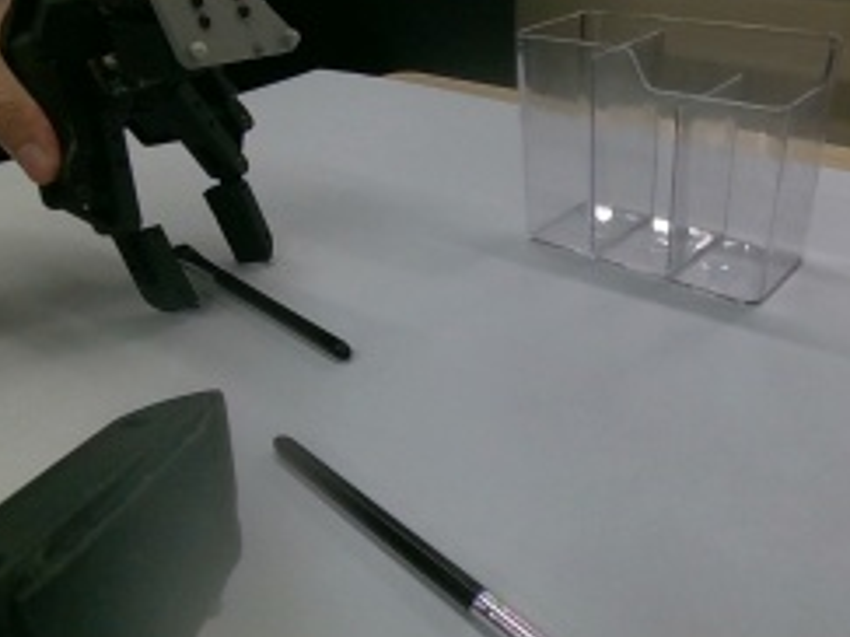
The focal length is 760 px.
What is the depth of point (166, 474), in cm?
6.8
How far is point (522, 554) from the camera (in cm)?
22.0
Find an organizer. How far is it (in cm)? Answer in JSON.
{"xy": [673, 106], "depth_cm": 30.2}
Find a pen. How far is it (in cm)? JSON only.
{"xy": [501, 621], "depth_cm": 19.8}
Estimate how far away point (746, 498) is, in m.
0.234
